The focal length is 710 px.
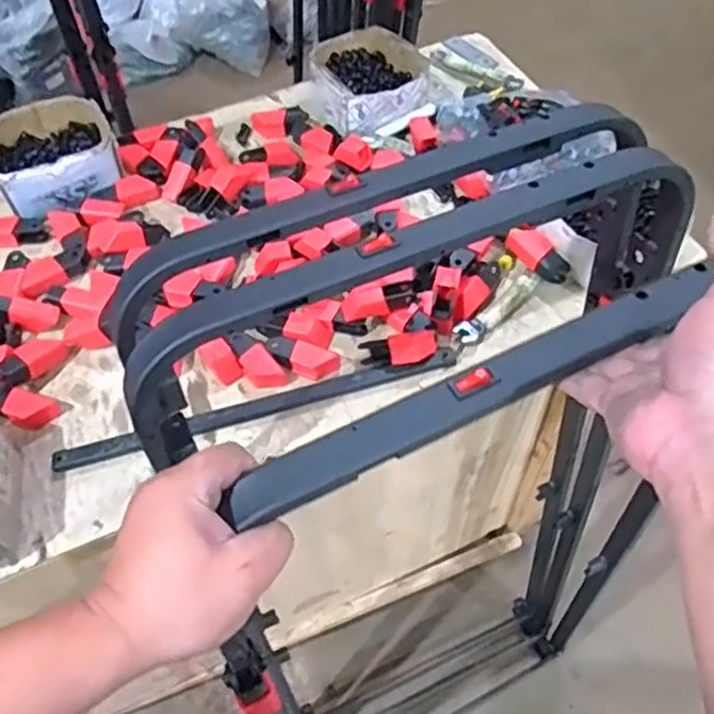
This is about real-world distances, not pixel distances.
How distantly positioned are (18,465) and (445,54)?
0.93m

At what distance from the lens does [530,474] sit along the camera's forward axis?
124.7cm

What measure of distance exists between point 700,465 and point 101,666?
11.76 inches

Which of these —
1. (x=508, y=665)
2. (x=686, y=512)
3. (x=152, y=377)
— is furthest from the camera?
(x=508, y=665)

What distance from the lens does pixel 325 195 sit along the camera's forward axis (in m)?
0.55

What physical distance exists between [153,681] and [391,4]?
4.028 feet

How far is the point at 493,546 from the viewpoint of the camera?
1.42m

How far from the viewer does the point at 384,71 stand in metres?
1.14

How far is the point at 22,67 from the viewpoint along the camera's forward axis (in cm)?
228.9

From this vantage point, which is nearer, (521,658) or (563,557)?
(563,557)

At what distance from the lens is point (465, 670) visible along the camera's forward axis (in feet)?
4.45

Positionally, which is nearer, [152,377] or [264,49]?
[152,377]

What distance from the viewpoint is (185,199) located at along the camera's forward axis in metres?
0.99

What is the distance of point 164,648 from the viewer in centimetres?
36.0

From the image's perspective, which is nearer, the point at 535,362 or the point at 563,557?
the point at 535,362

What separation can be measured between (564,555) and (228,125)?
0.87 metres

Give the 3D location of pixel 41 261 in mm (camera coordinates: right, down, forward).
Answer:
(-409, -123, 923)

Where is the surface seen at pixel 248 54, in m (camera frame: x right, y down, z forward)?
(-0.401, -1.120, 2.647)

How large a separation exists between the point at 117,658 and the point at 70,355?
0.58 m

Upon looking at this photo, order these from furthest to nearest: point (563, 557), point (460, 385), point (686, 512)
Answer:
point (563, 557), point (460, 385), point (686, 512)

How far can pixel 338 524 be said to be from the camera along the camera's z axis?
105.1 centimetres

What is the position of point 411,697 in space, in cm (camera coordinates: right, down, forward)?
(10.3, 64.0, 134.2)

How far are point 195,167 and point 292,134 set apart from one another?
0.16 meters
